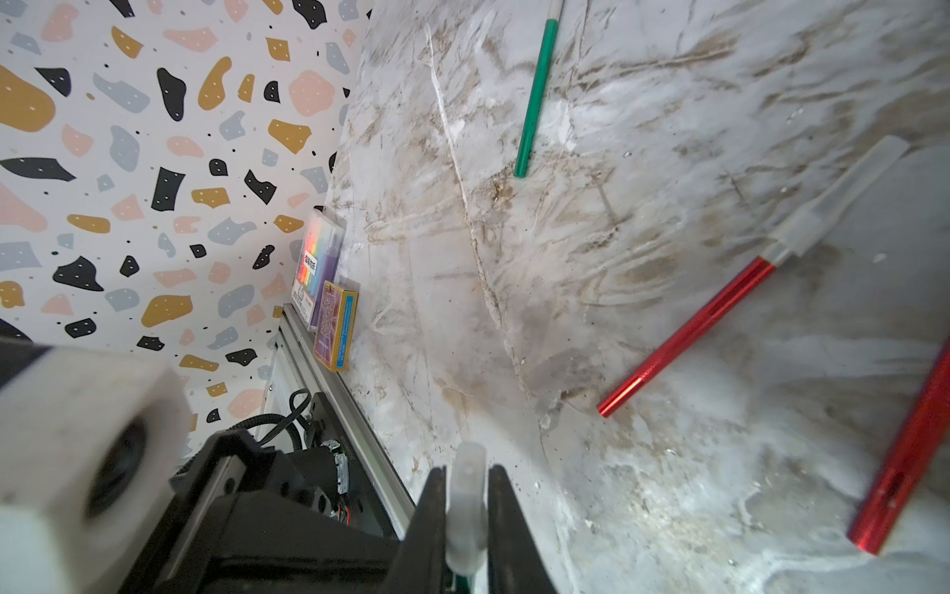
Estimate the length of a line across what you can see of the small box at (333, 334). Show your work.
Physical size ≈ 8.8 cm
Edge pixels: (328, 368), (342, 287)
Apparent size = √((342 - 328)² + (368 - 287)²) = 82 px
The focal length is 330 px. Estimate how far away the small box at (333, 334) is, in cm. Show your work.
Distance = focal length · physical size / apparent size = 330 · 8.8 / 82 = 35.4 cm
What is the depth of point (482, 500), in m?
0.07
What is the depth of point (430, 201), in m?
0.30
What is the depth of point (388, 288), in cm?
33.9
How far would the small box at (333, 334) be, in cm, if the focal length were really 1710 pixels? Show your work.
Distance = focal length · physical size / apparent size = 1710 · 8.8 / 82 = 183.5 cm
